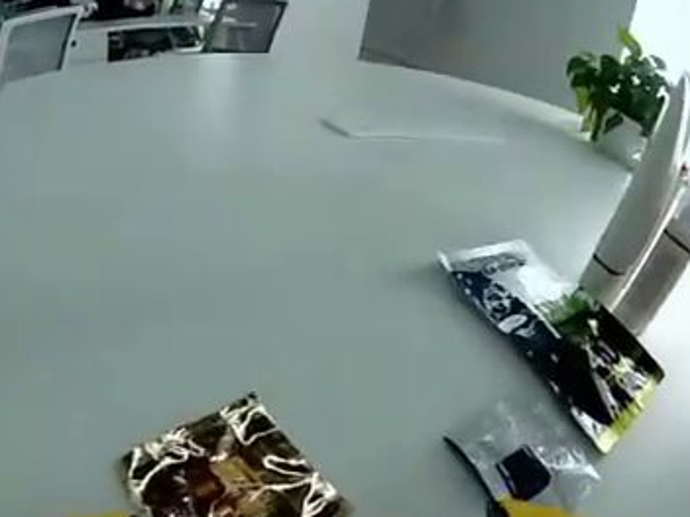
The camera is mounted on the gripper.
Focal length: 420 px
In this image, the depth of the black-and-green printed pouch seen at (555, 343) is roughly 22 centimeters.
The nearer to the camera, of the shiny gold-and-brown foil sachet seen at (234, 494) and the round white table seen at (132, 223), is the shiny gold-and-brown foil sachet.
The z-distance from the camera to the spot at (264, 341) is 18 centimeters.
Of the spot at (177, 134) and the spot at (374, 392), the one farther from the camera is the spot at (177, 134).
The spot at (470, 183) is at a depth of 40 centimeters.
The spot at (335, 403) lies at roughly 16 centimeters from the camera.
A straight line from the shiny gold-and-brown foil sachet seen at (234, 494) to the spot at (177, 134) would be 36 centimeters long.
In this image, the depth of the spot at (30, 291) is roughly 18 centimeters.
